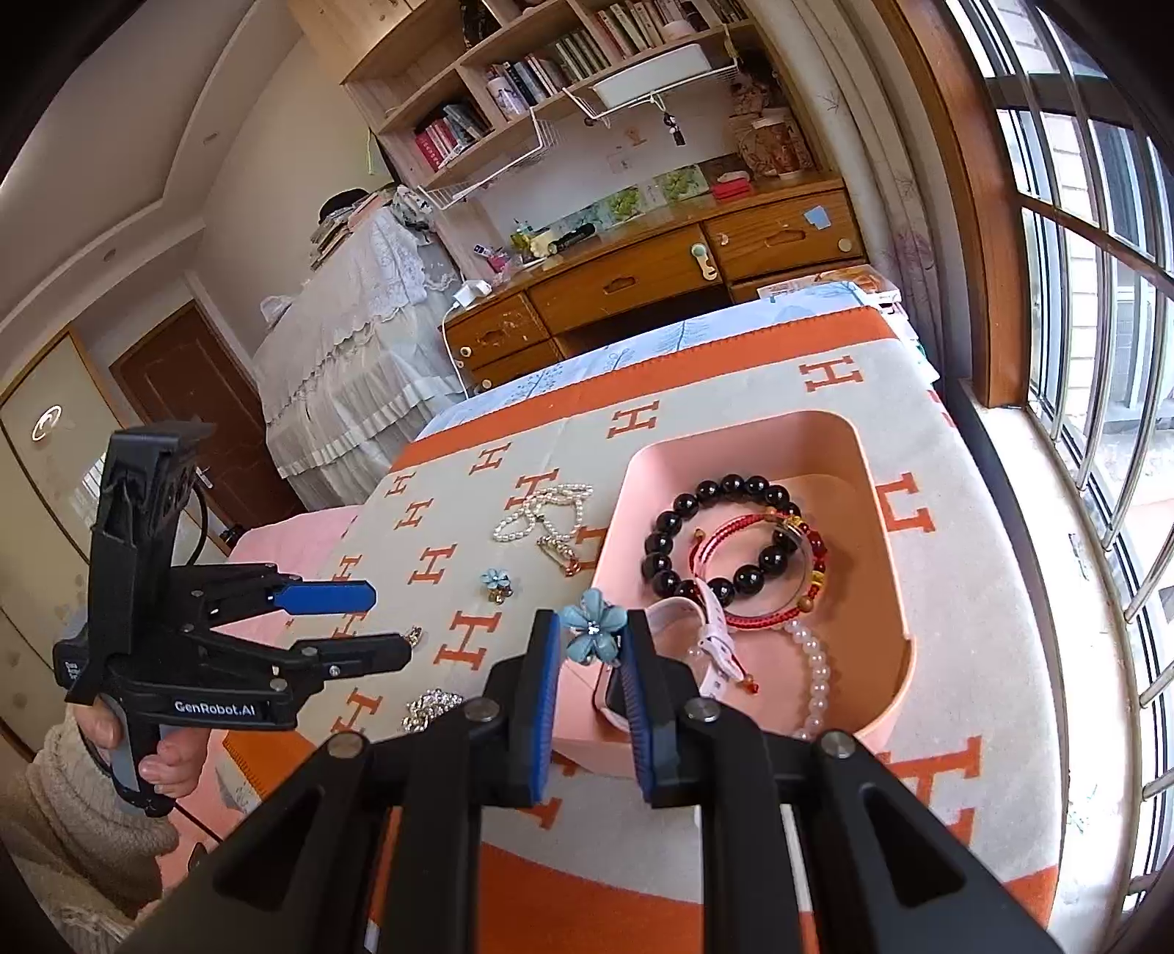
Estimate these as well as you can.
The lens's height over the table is eighteen centimetres.
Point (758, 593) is zero centimetres above the table.
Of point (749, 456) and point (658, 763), point (749, 456) is lower.
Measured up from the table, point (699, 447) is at four centimetres.
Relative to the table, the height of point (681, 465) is three centimetres.
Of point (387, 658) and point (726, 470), point (726, 470) is lower.
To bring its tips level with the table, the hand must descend nine centimetres.
